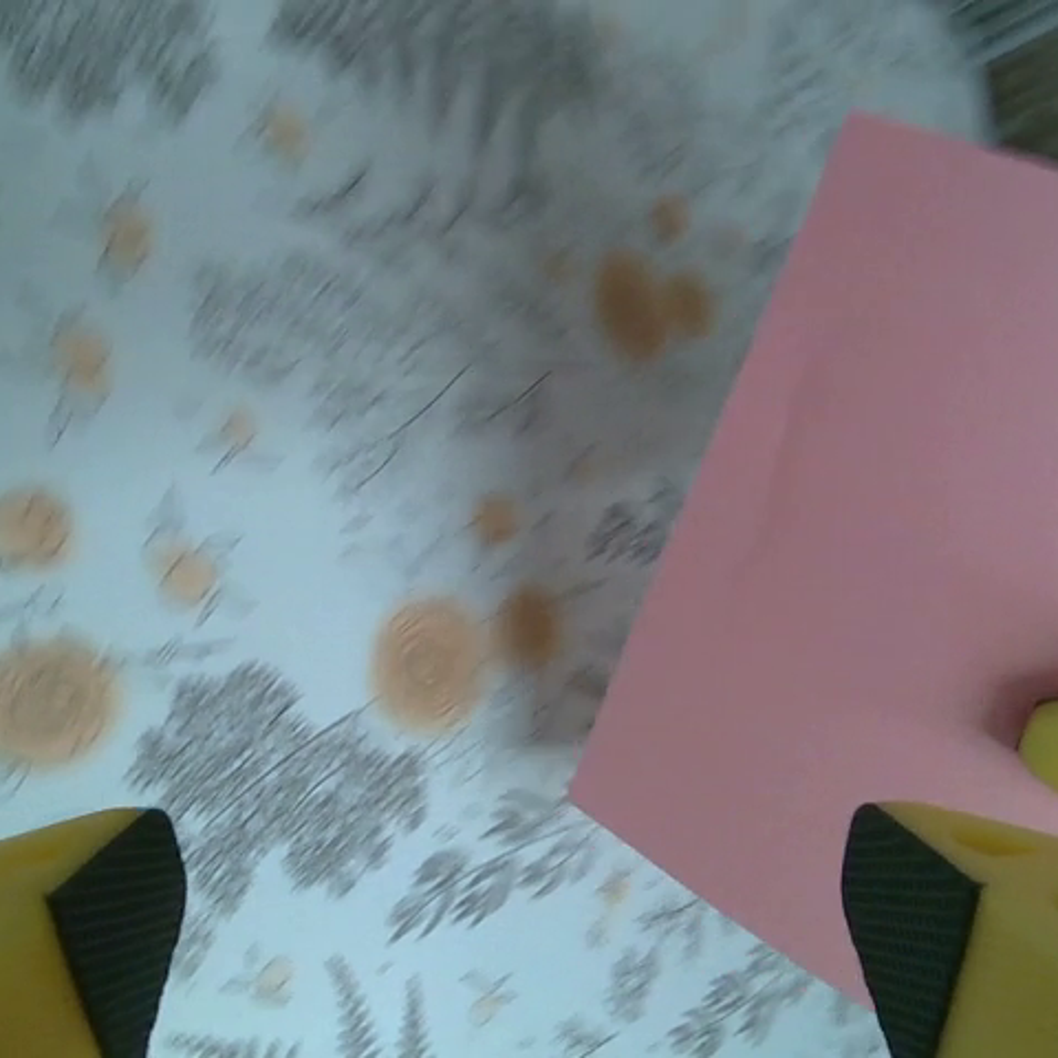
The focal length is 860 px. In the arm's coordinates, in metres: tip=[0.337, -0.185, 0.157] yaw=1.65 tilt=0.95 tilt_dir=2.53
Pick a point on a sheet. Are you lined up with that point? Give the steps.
Sheet: pixel (909, 486)
Spot straight below the gripper: (109, 786)
Error right in the picture ≈ 0.120 m
Error up in the picture ≈ 0.063 m
Picture right, in the arm's axes = (cos(yaw), sin(yaw)) = (cos(1.65), sin(1.65)) = (-0.079, 0.997)
Picture up, in the arm's axes = (-sin(yaw), cos(yaw)) = (-0.997, -0.079)
Move = error right × picture right + error up × picture up = 0.120 × (-0.079, 0.997) + 0.063 × (-0.997, -0.079) = (-0.072, 0.115) m
Goal = tip + move = (0.337, -0.185) + (-0.072, 0.115) = (0.265, -0.070) m
Distance to move = √((-0.072)² + 0.115²) = 0.136 m
Lined up (within 0.02 m)? 0.136 ≥ 0.02, so no
